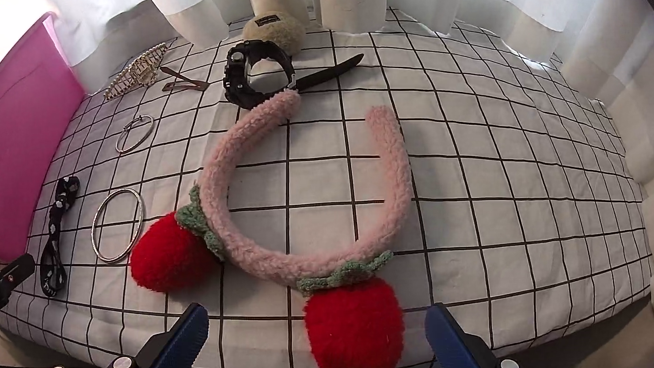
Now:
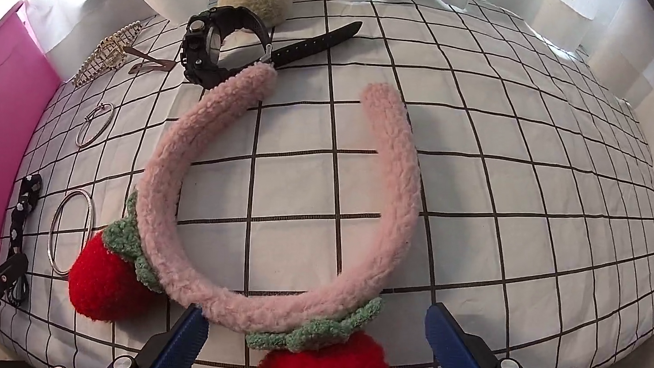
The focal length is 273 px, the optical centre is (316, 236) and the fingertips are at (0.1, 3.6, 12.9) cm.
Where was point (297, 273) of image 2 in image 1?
[326, 243]
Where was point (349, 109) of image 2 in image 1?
[357, 125]
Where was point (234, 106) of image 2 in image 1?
[270, 123]
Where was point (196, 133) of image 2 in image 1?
[242, 142]
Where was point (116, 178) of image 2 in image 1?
[166, 178]
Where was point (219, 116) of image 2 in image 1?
[259, 130]
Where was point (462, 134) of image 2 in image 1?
[443, 141]
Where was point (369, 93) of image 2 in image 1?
[372, 114]
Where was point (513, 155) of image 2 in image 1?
[484, 154]
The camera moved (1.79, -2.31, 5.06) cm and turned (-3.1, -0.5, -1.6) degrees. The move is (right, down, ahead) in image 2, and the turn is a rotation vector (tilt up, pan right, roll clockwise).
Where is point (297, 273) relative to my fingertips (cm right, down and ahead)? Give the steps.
Same point in image 1: (326, 243)
Lens distortion: small
Without the rotation = (326, 243) rotated by (3.1, 0.5, 1.6) degrees = (328, 229)
Parallax in y = 229 - 273 = -44 px
Pixels from centre = 229 - 236 = -7 px
Depth = (focal length * move down - pixels from centre * move ahead) / parallax = (273 * (-2.31) - (-7) * 5.06) / (-44) = (-630.63 - (-35.42)) / (-44) = -595.21 / (-44) = 13.5 cm
Right of the camera = (x - centre x) * depth / focal length = (297 - 316) * 13.5 / 273 = -0.9 cm
Down from the camera = (y - centre y) * depth / focal length = (273 - 236) * 13.5 / 273 = 1.8 cm
From the fingertips = (right, down, depth) - fingertips = (-0.9, 1.8, 13.5) - (0.1, 3.6, 12.9) = (-1.0, -1.8, 0.6) cm
If I closed now, would that point be between the fingertips? maybe
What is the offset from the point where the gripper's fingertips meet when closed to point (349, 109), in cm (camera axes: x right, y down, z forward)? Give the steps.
Same point in image 1: (357, 125)
Lens distortion: small
Without the rotation = (357, 125) rotated by (3.1, 0.5, 1.6) degrees = (364, 108)
Parallax in x = 364 - 349 = 15 px
Pixels from centre = 364 - 316 = 48 px
Depth = (focal length * move right - pixels from centre * move ahead) / parallax = (273 * 1.79 - 48 * 5.06) / 15 = (488.67 - 242.88) / 15 = 245.79 / 15 = 16.4 cm
Right of the camera ~ 2.2 cm
Down from the camera ~ -8.3 cm
From the fingertips = (right, down, depth) - fingertips = (2.2, -8.3, 16.4) - (0.1, 3.6, 12.9) = (2.1, -11.9, 3.5) cm
If I closed now, would that point be between the fingertips? no
